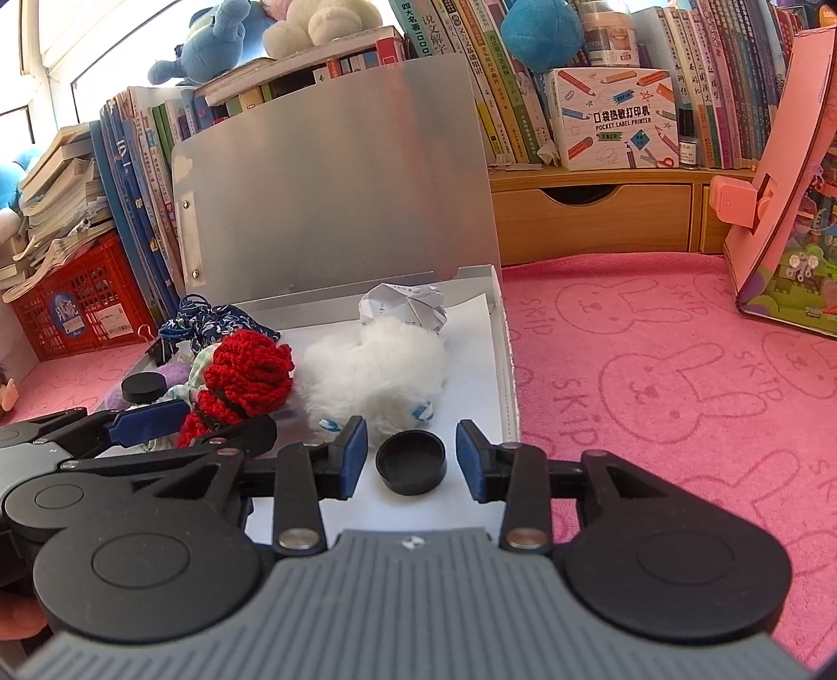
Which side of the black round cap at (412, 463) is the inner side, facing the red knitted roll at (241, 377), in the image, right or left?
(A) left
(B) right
A
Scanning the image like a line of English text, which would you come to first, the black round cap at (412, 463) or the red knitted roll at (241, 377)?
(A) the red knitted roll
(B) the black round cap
A
